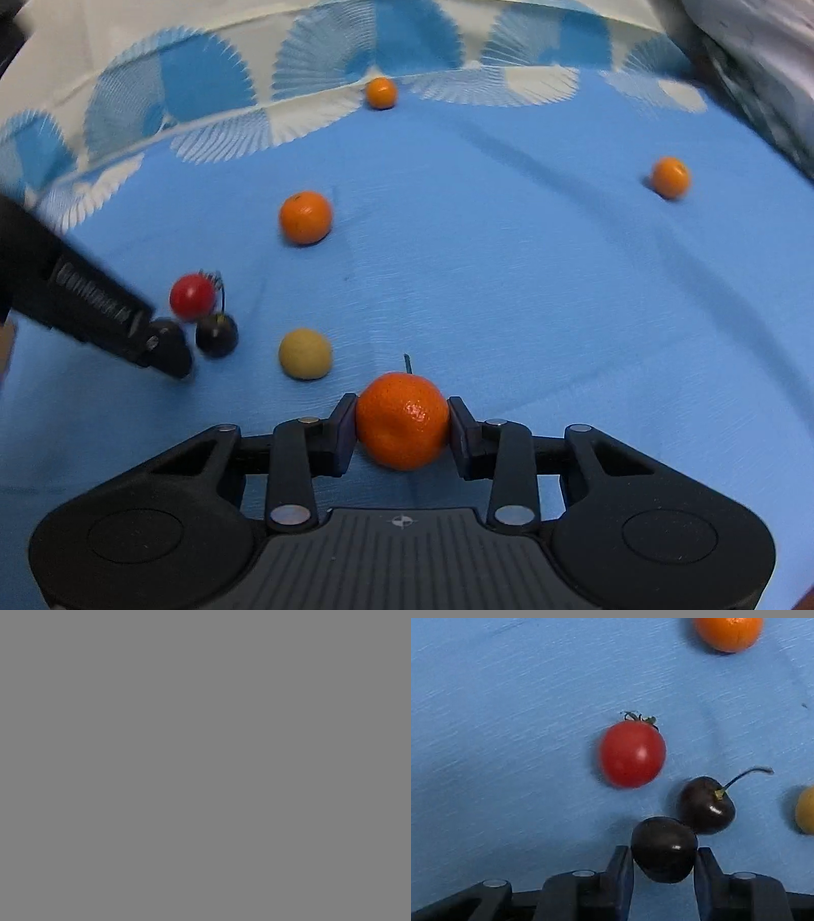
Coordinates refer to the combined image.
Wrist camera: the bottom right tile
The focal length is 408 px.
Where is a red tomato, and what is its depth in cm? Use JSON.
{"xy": [631, 753], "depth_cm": 17.6}
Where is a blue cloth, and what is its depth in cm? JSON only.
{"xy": [513, 655], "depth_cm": 20.6}
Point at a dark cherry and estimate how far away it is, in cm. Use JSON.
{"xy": [664, 850], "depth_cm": 14.3}
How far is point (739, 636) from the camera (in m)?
0.204
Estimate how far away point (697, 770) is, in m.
0.196
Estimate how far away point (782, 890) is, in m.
0.093
